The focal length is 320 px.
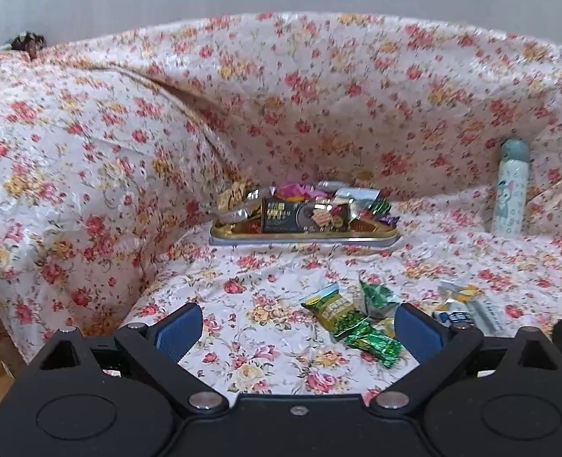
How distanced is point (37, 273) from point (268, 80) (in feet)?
1.517

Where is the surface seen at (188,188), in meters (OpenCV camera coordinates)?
(-0.157, -0.067, 0.518)

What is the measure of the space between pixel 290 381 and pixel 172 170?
361mm

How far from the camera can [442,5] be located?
42.9 centimetres

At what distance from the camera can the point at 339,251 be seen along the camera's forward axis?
46.7 centimetres

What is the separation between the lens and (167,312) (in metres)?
0.364

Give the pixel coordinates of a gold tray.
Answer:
[304,239]

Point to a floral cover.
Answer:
(340, 96)

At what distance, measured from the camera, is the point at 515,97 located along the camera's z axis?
0.423 metres

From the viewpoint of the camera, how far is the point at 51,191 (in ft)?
0.979

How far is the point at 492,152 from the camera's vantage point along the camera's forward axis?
0.525 meters

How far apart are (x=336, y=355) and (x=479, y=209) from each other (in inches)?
18.99

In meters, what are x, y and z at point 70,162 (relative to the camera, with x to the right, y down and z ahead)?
(-0.270, -0.084, 0.333)

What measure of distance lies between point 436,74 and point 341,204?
293 mm

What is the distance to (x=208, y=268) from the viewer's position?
449mm

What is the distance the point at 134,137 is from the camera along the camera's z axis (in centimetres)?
43.2

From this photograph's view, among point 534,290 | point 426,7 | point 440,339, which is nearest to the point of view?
point 440,339

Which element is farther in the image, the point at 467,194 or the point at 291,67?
the point at 467,194

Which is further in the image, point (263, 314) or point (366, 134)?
point (366, 134)
